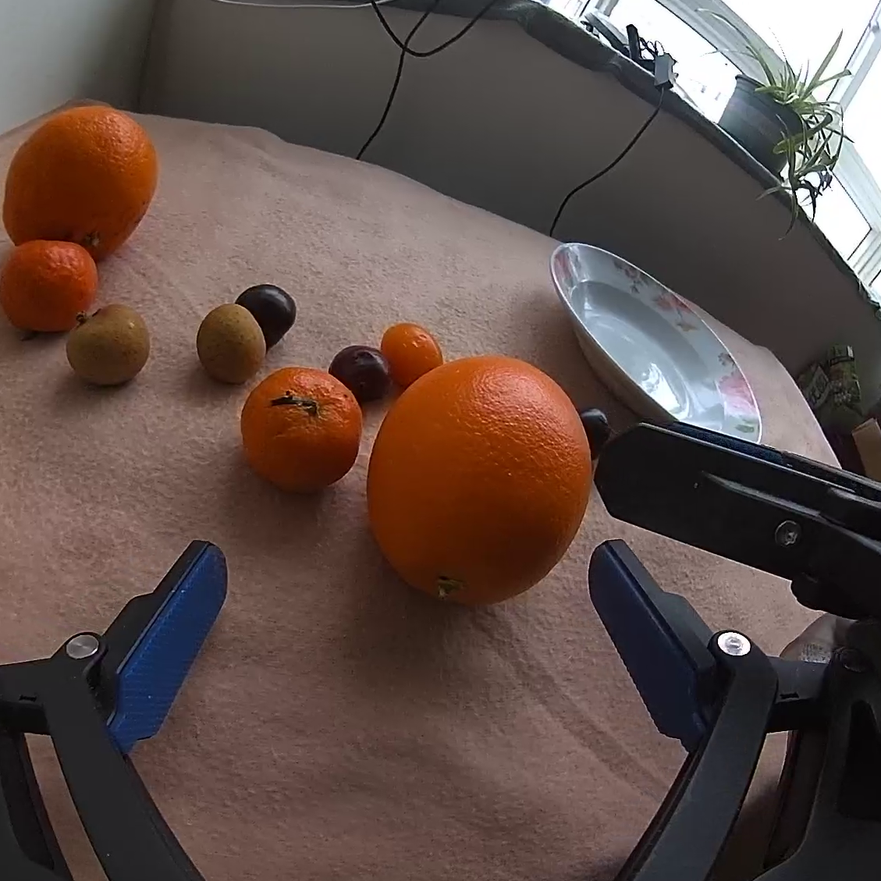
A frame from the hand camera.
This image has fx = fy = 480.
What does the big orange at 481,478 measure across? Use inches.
roughly 2.3 inches
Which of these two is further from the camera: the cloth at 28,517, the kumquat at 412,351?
the kumquat
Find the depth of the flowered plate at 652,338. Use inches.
roughly 12.5 inches
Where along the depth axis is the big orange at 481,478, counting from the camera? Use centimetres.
roughly 10.7 centimetres
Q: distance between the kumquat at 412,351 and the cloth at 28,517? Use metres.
roughly 0.150 metres
